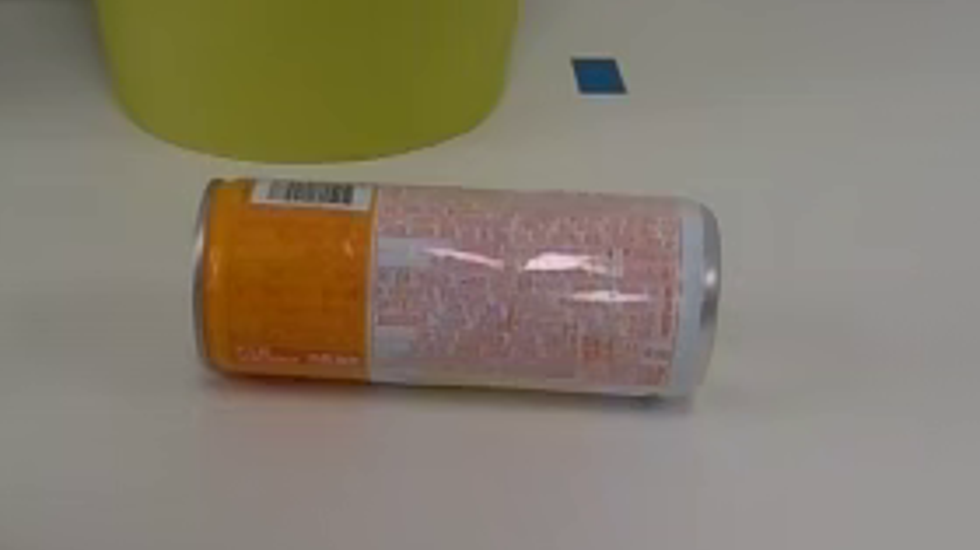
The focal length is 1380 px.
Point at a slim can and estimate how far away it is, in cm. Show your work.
Location: (463, 285)
Edge pixels: (198, 277), (715, 302)
Apparent size = √((715 - 198)² + (302 - 277)²) = 518 px
True size ≈ 13.0 cm
Distance from the camera = focal length × true size / apparent size = 1380 × 13.0 / 518 = 34.6 cm
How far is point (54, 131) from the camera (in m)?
0.52
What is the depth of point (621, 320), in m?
0.34
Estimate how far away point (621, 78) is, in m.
0.56
